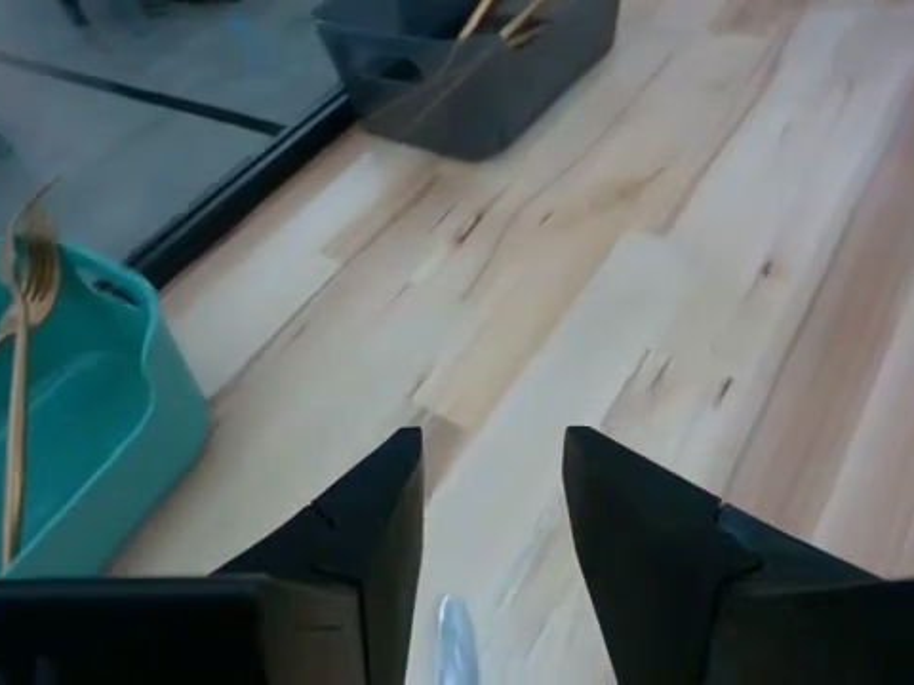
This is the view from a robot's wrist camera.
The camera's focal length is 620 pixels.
Question: What depth would a depth sensor at the camera report for the gold fork at x=33, y=301? Round it.
Answer: 29 centimetres

